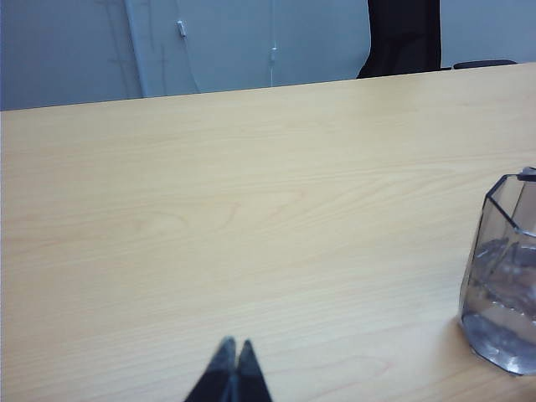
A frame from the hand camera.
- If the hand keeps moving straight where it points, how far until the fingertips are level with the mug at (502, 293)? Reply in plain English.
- Along the tool axis, the mug at (502, 293) sits beyond the tool tip by 9.9 centimetres.
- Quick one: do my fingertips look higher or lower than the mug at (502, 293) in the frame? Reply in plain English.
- In the frame, the fingertips appear lower than the mug at (502, 293).
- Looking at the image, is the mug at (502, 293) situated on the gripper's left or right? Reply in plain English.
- With respect to the fingers, the mug at (502, 293) is located on the right.
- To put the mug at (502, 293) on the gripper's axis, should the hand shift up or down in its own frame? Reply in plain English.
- For pointing at the mug at (502, 293), the required vertical shift in the gripper's own frame is down.
